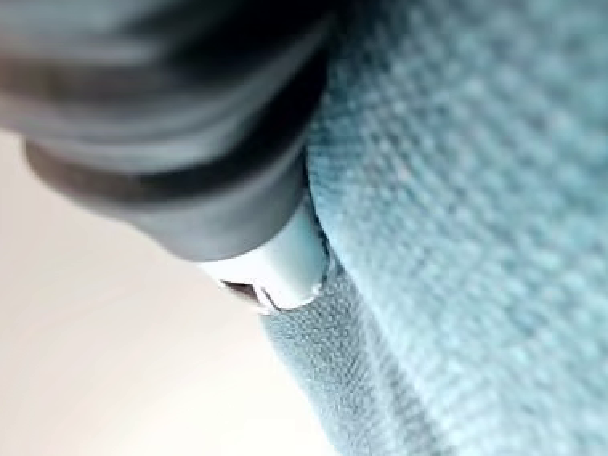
The spot at pixel (400, 379) sits 4 in from the camera.
The 3D distance between the spot at pixel (414, 310) and the spot at pixel (21, 323) comes to 34 in.
The picture puts the spot at pixel (440, 259) at a depth of 3 in.
The distance from the camera to the spot at pixel (21, 323) is 31 in.
Depth-wise, of the spot at pixel (60, 442) and the spot at pixel (397, 158), the nearer is the spot at pixel (397, 158).
